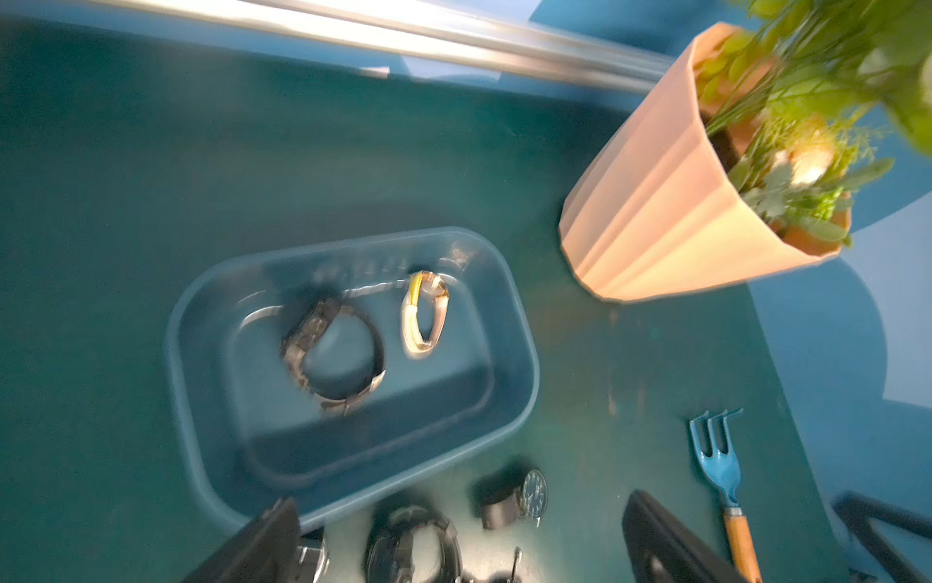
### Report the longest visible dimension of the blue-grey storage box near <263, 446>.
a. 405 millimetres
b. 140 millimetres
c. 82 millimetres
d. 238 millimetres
d

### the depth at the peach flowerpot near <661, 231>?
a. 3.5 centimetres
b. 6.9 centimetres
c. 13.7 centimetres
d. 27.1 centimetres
d

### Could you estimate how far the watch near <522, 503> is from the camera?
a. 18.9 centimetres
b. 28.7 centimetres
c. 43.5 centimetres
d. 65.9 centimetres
b

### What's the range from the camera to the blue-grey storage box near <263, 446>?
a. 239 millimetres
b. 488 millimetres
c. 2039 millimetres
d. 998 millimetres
a

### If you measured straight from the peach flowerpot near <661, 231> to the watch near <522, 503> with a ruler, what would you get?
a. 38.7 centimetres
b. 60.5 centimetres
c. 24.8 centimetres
c

